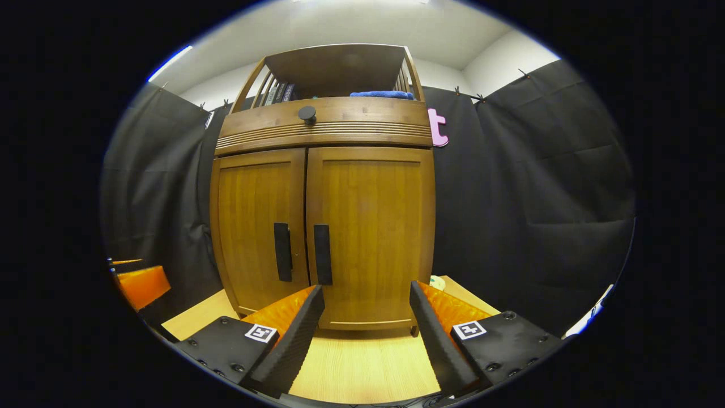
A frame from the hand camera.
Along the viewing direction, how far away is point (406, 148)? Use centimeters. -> 39.2
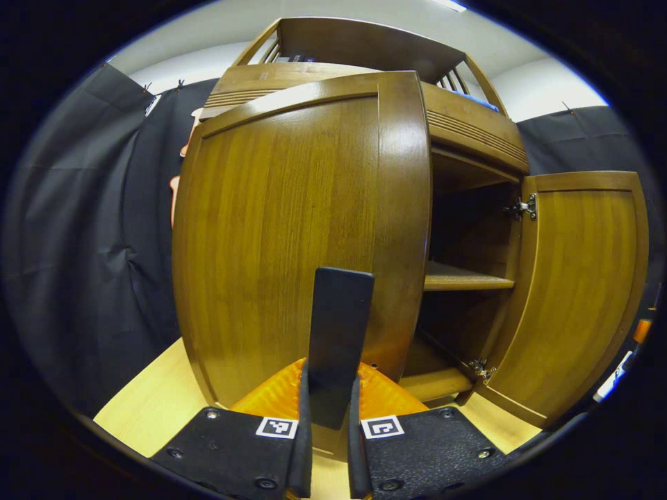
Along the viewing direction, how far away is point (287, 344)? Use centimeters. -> 17.1
